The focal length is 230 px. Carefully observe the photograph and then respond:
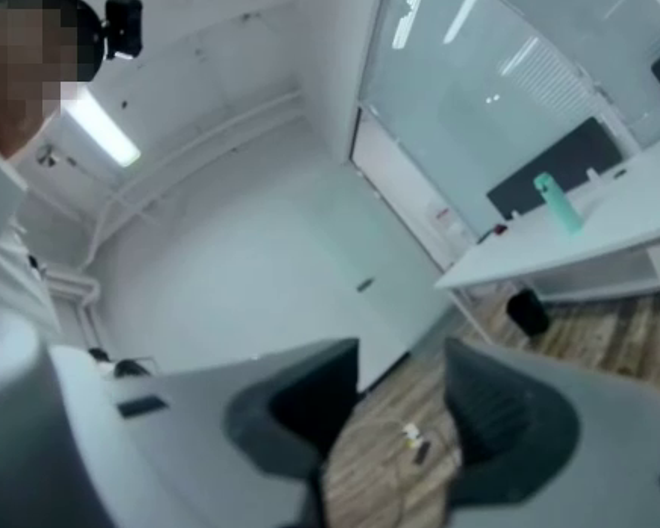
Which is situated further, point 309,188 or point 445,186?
point 309,188

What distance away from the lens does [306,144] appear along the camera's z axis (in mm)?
2856

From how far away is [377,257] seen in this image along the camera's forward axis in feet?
8.163

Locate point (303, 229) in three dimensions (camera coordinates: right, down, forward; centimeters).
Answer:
(-30.7, -39.0, 262.0)

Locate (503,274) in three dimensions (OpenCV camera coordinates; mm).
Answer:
(669, 63, 727)

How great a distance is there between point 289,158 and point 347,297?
190.6 cm

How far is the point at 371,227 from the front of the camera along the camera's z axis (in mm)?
2548

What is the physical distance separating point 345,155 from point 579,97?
7.991ft

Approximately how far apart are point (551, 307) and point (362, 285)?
179.2cm

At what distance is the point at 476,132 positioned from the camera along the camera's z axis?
0.991m

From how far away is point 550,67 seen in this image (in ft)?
1.401

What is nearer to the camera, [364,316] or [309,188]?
[364,316]

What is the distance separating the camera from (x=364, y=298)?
2437mm

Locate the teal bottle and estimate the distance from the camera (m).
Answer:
[560,204], 0.462 m

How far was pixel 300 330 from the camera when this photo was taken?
2451mm

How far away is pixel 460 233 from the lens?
2750mm

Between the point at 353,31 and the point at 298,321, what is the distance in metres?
2.696
